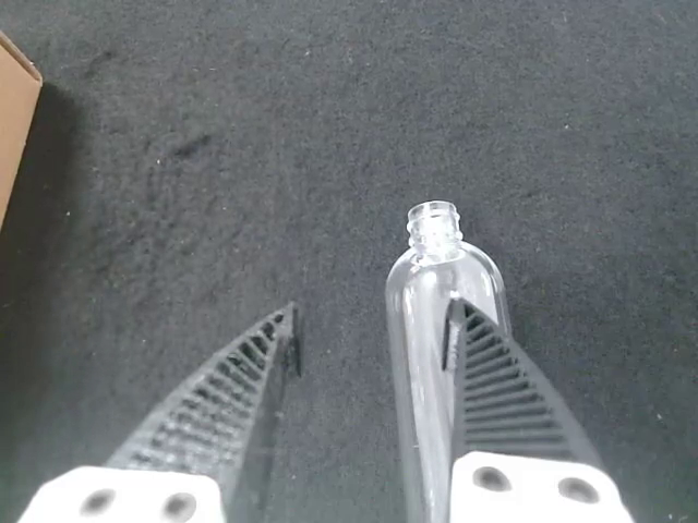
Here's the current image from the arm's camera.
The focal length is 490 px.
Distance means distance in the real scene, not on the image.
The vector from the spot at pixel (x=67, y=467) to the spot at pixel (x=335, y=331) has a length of 116 millimeters.
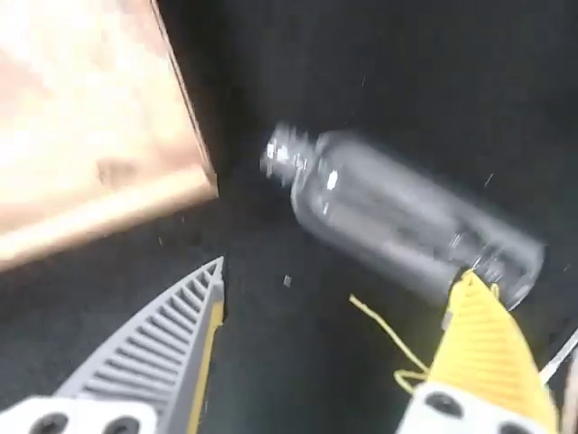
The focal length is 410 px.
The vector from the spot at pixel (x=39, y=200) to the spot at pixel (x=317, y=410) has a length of 163 millimeters.
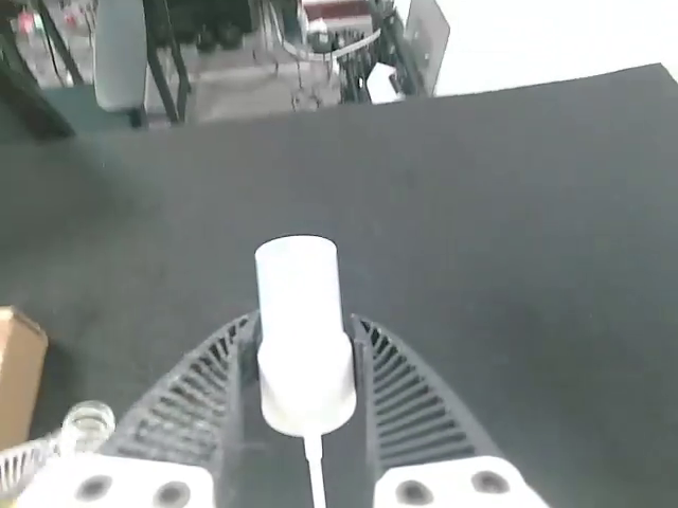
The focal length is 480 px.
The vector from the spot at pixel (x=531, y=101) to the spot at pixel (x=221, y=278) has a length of 329 millimeters.
